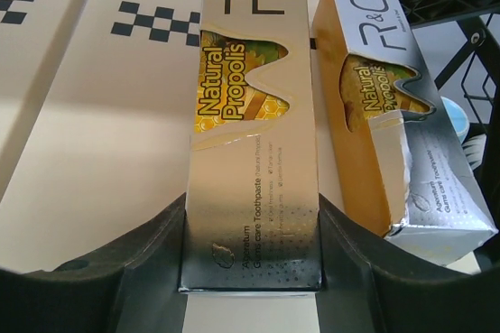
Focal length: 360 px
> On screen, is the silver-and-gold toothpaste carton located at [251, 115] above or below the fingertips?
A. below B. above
B
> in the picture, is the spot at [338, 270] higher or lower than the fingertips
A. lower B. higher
A
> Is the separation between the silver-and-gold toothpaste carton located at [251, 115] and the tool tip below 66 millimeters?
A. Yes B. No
A
